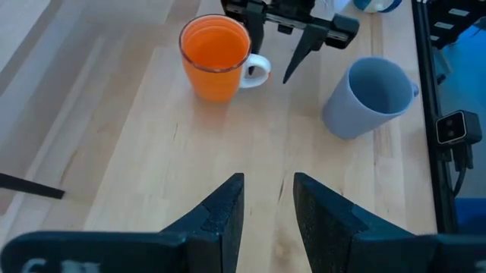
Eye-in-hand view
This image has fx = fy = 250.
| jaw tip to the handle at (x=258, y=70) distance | 10.8 in. |
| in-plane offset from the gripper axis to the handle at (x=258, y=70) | Right by 0.3 in, up by 1.1 in. |
